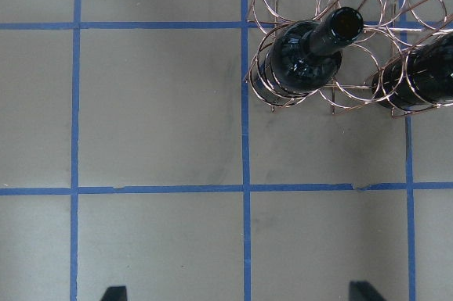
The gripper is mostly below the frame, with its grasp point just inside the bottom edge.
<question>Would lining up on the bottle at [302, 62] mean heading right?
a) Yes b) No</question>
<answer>a)</answer>
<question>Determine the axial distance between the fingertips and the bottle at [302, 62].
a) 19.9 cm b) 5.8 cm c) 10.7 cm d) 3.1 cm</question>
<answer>a)</answer>
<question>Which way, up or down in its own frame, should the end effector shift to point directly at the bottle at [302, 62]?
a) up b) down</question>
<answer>a)</answer>
